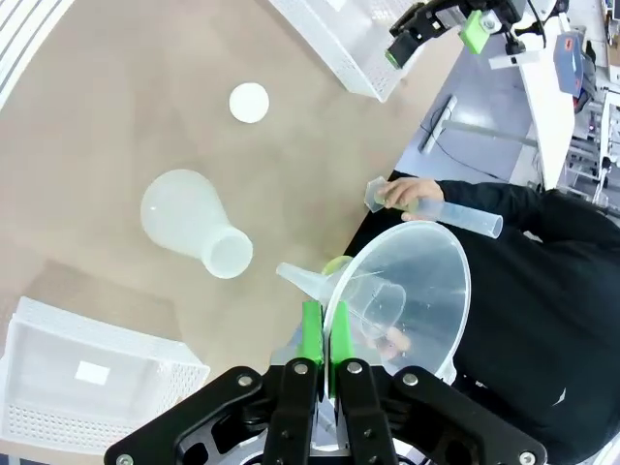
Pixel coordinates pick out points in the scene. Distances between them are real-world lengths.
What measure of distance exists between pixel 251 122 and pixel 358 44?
9.29 inches

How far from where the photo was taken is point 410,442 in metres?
0.095

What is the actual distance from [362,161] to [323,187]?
0.097 m

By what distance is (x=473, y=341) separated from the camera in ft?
1.969

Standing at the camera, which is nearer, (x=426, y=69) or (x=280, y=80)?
(x=280, y=80)

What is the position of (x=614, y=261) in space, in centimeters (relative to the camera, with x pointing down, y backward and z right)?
(4.5, -47.7, 56.4)

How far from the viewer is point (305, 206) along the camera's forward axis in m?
0.567

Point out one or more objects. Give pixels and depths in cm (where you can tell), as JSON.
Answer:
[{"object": "small white round cap", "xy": [249, 103], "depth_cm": 43.8}, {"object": "frosted conical flask", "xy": [195, 223], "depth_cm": 32.6}, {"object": "clear funnel", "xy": [407, 281]}, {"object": "graduated cylinder", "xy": [460, 218], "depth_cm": 52.7}]

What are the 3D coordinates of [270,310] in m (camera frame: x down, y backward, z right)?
(0.127, -0.595, -0.073)

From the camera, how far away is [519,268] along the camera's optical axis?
1.891 ft

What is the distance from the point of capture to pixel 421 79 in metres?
0.638

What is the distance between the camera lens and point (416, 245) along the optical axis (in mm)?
183

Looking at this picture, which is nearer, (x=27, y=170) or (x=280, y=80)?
(x=27, y=170)

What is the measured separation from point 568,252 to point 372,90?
0.489 metres

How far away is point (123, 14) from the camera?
0.992 ft

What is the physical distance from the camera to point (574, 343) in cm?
47.1

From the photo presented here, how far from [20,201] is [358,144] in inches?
20.61

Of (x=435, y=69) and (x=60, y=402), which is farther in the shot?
(x=435, y=69)
